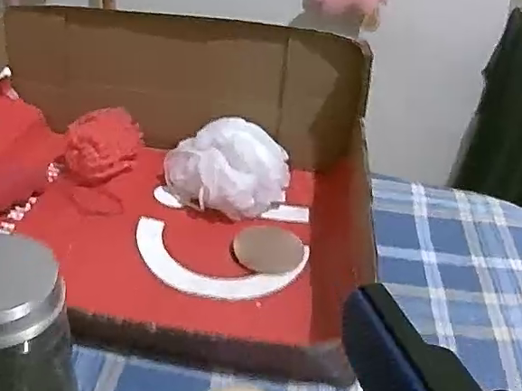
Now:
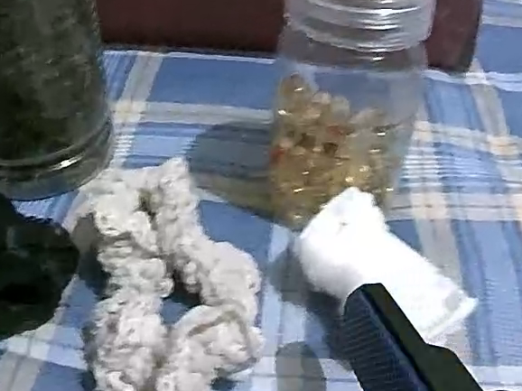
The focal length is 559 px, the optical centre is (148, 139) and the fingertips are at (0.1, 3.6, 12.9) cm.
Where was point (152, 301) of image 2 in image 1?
out of view
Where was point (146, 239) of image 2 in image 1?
out of view
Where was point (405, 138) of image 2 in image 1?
out of view
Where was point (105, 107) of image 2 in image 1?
out of view
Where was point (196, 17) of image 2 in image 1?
[150, 344]
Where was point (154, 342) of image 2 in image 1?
out of view
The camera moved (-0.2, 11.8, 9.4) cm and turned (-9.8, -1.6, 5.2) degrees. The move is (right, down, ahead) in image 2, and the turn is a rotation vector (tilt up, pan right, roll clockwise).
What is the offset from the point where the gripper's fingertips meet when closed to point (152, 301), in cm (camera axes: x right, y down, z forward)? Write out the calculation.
In image 1: out of view, so can't triangulate
Depth ~ 13.5 cm
Right of the camera = (x - centre x) * depth / focal length = (152 - 148) * 13.5 / 559 = 0.1 cm
Down from the camera = (y - centre y) * depth / focal length = (301 - 139) * 13.5 / 559 = 3.9 cm
Offset = (right, down, depth) - fingertips = (0.1, 3.9, 13.5) - (0.1, 3.6, 12.9) = (0.0, 0.3, 0.6) cm
Between the fingers? yes
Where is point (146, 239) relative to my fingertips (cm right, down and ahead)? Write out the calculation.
In image 1: out of view, so can't triangulate
Depth ~ 14.3 cm
Right of the camera = (x - centre x) * depth / focal length = (146 - 148) * 14.3 / 559 = -0.1 cm
Down from the camera = (y - centre y) * depth / focal length = (239 - 139) * 14.3 / 559 = 2.6 cm
Offset = (right, down, depth) - fingertips = (-0.1, 2.6, 14.3) - (0.1, 3.6, 12.9) = (-0.2, -1.0, 1.4) cm
Between the fingers? no
